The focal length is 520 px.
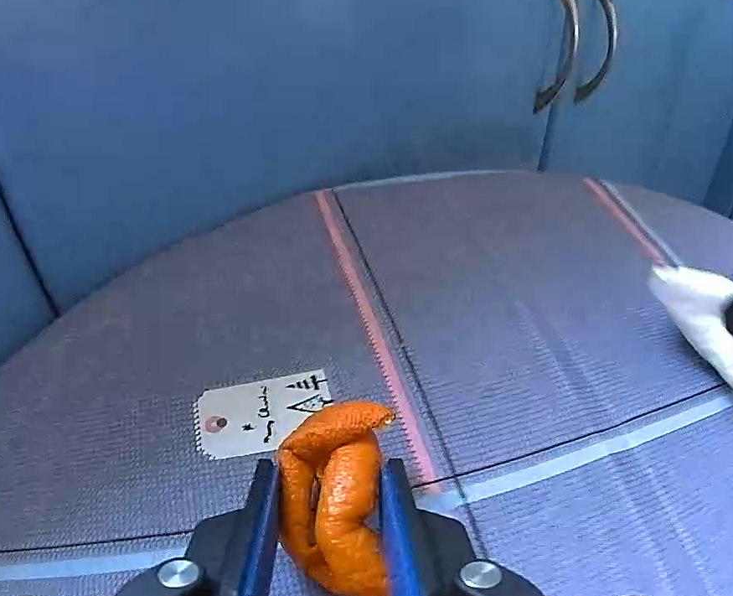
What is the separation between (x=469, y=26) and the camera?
0.857 ft

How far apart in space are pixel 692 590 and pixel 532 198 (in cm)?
19.4

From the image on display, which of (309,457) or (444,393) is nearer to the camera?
(309,457)

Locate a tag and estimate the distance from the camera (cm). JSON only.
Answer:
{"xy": [249, 417], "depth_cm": 15.4}

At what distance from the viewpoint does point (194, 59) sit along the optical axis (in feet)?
0.571

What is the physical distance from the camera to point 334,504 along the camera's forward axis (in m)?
0.108

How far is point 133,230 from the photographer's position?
19.7 centimetres

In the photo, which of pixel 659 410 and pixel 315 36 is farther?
pixel 315 36

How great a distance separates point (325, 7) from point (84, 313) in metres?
0.163

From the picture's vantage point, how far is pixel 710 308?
0.518 feet

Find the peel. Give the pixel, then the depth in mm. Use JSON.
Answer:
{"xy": [337, 514], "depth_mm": 107}

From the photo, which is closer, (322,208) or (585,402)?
(585,402)

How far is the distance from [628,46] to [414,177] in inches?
12.70

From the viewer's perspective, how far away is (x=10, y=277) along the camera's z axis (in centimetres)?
16.4

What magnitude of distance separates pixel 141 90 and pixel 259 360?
10.8 centimetres

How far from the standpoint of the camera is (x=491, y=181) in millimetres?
261

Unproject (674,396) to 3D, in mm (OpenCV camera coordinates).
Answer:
(115, 33, 165)

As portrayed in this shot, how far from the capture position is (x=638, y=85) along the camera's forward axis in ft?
1.529

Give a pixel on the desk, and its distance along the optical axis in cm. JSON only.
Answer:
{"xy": [584, 572], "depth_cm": 12.0}

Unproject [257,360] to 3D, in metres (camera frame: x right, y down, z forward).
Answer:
(-0.037, 0.021, 0.171)
